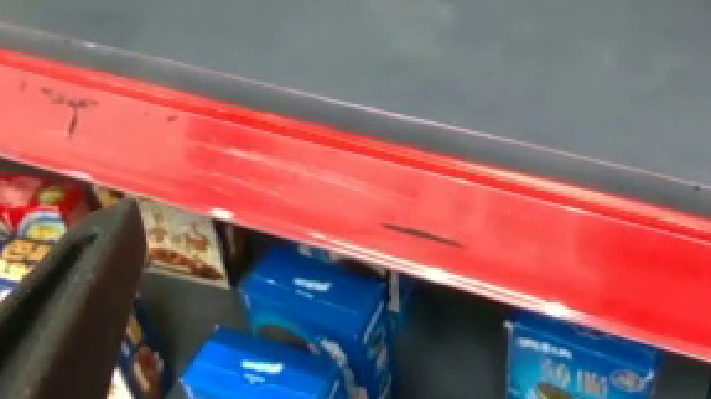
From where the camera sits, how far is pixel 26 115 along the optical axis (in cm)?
31.3

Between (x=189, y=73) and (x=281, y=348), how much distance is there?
0.277 metres

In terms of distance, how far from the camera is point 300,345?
21.88 inches

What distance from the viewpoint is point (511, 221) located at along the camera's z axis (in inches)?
9.67

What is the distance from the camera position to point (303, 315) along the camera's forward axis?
54.0cm

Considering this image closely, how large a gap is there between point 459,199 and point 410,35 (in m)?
0.069

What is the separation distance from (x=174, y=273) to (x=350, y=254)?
517mm

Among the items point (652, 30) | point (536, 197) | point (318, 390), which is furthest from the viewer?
point (318, 390)

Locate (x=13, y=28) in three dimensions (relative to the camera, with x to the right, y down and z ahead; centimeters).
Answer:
(-12.5, -6.2, 31.0)

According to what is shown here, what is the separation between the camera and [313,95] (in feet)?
0.876

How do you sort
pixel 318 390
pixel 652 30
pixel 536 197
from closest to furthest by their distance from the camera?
pixel 536 197 → pixel 652 30 → pixel 318 390

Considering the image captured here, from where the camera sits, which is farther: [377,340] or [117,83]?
[377,340]

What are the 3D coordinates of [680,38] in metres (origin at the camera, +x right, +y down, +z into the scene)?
(0.110, -0.054, 0.271)

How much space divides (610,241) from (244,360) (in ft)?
1.089

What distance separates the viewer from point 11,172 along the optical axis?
746 millimetres

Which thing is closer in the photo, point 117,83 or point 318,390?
point 117,83

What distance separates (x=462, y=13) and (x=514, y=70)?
0.123ft

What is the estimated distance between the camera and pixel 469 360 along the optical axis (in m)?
0.663

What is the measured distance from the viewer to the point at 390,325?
598mm

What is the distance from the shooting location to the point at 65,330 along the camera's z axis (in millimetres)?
94

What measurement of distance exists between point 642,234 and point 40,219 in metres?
0.603

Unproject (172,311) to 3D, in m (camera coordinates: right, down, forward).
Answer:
(-0.164, 0.102, 0.737)
